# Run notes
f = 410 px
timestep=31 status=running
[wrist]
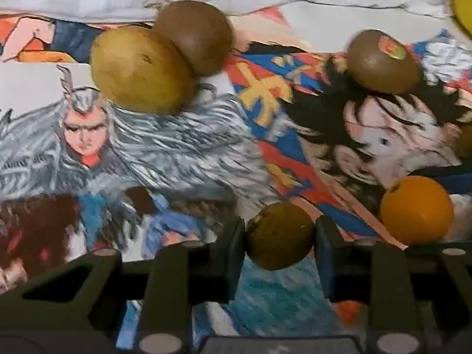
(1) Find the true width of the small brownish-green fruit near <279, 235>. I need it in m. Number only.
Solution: 0.029
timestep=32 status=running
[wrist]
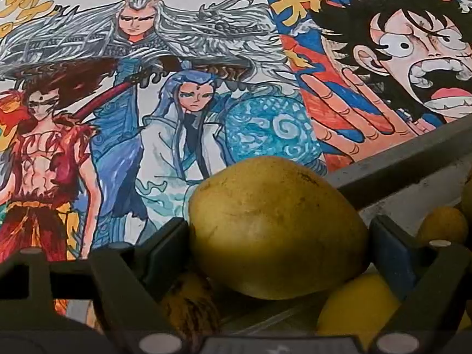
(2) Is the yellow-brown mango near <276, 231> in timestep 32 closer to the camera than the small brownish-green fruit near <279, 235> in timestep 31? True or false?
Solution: true
